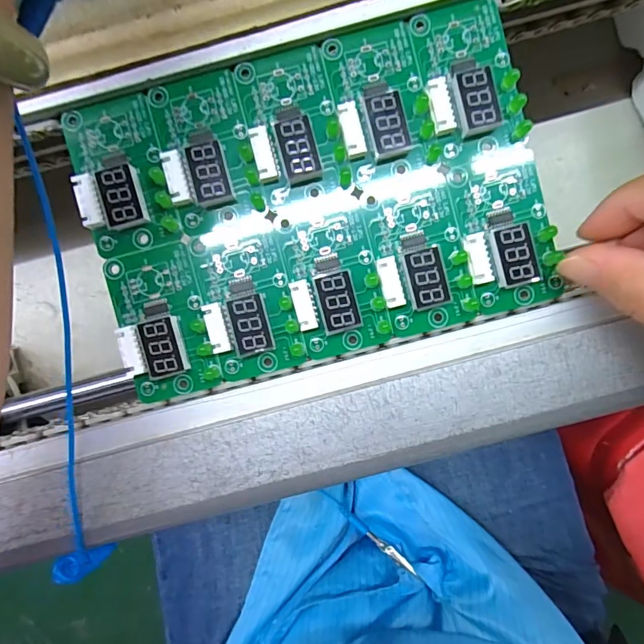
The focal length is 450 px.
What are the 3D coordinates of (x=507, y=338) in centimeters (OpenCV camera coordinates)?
(7.5, 0.7, 18.1)

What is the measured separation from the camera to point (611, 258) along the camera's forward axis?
0.519 ft

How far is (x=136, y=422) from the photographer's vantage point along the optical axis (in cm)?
19.0

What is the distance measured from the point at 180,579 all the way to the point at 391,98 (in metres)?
0.36

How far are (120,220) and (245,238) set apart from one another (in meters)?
0.05

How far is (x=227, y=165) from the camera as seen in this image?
188 millimetres

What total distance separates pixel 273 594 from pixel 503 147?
324 mm

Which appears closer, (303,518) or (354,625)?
(354,625)

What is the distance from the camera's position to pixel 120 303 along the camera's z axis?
0.19 metres

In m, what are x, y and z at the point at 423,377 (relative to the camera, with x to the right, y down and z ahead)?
(0.040, 0.022, 0.176)

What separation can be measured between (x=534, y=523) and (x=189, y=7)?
37.7cm

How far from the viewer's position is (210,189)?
182mm

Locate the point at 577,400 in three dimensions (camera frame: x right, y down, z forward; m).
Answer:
(0.100, 0.031, 0.175)

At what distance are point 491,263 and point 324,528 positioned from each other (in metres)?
0.26

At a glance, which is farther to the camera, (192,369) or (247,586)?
(247,586)

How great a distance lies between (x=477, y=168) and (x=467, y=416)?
0.330ft

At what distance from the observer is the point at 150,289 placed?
18.9 centimetres

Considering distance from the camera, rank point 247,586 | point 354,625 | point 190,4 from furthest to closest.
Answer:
1. point 247,586
2. point 354,625
3. point 190,4

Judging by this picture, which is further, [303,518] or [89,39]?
[303,518]

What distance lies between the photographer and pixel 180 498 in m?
0.18

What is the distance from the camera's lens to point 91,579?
1043 millimetres

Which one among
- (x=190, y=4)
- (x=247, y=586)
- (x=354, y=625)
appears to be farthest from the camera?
(x=247, y=586)

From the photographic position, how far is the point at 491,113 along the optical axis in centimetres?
18.0
